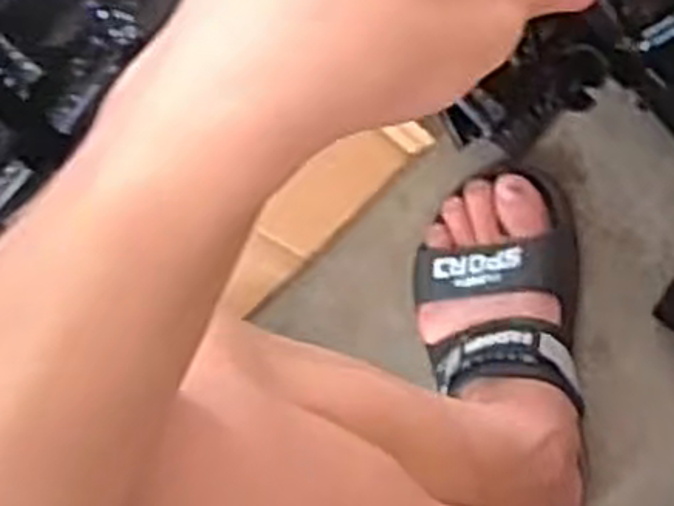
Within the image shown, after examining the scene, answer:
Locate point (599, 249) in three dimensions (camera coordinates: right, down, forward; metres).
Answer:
(0.183, -0.003, 0.740)

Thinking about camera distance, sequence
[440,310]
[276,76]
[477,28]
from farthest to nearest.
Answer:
[440,310] → [477,28] → [276,76]

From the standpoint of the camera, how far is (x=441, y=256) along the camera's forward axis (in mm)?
720

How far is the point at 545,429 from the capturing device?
2.085 feet

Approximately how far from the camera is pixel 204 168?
0.843ft

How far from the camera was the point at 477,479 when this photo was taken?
1.807 feet

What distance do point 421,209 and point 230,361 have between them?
40.1cm

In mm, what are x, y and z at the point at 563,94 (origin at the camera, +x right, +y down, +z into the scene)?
(149, -104, 703)

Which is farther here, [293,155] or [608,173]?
[608,173]

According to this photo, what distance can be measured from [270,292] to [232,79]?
1.659ft

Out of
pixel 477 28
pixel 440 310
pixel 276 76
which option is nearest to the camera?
pixel 276 76

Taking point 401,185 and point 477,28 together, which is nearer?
point 477,28

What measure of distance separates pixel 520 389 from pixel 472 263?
100mm

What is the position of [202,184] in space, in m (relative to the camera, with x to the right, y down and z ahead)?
(-0.030, -0.016, 0.258)

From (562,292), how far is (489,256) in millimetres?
55

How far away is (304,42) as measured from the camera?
0.258 meters

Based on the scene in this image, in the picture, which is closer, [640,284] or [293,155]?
[293,155]

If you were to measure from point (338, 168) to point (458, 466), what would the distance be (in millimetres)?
267

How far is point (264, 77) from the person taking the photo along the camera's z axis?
25.7cm

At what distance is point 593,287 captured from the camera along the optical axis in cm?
74.4

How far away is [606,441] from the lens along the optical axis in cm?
74.2

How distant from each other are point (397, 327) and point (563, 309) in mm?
128

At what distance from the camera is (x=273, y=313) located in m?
0.770
